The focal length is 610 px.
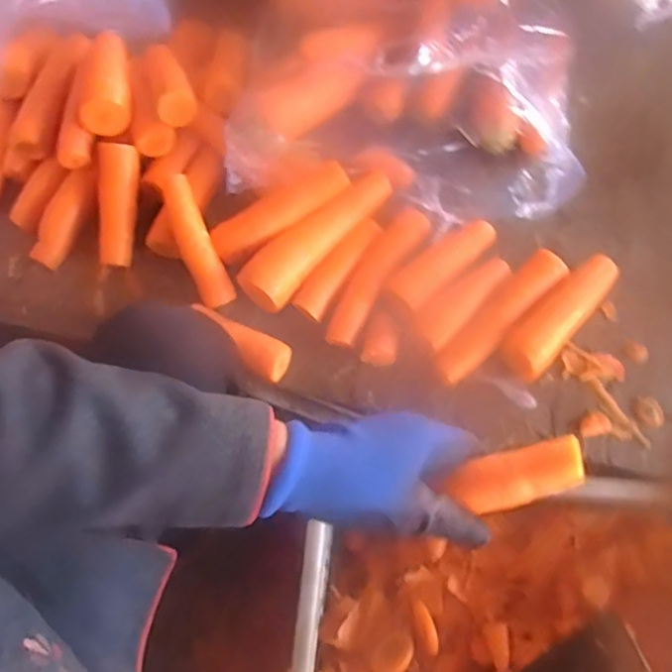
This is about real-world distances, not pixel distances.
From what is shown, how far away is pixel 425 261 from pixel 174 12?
0.530m

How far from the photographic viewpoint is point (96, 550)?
17.06 inches

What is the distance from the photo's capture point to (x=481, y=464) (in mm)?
386

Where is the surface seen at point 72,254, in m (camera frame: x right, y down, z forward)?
(-0.282, -0.088, 0.651)

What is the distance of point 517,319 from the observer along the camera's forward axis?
1.860 ft

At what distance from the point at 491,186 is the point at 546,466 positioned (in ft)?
1.263

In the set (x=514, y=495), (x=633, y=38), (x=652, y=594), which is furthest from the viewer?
(x=633, y=38)

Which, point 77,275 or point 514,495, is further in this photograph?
point 77,275

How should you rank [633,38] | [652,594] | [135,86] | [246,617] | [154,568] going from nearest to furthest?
[154,568] < [652,594] < [135,86] < [633,38] < [246,617]

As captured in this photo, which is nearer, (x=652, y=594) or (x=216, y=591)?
(x=652, y=594)

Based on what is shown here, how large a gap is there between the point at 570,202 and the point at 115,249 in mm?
476

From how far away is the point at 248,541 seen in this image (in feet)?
2.657

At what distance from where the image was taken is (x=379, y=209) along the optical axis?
0.627 meters

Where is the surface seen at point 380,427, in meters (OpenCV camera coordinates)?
(0.027, 0.056, 0.371)

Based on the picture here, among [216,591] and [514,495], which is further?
[216,591]

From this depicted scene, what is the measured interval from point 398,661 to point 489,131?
1.761 feet

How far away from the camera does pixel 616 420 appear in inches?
21.92

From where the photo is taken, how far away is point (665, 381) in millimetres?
569

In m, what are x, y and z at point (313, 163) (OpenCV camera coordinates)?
(-0.022, -0.170, 0.599)

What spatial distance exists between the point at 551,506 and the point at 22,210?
2.022ft

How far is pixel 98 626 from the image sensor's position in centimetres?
43.8

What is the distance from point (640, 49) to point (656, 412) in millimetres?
437

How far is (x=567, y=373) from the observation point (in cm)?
58.1
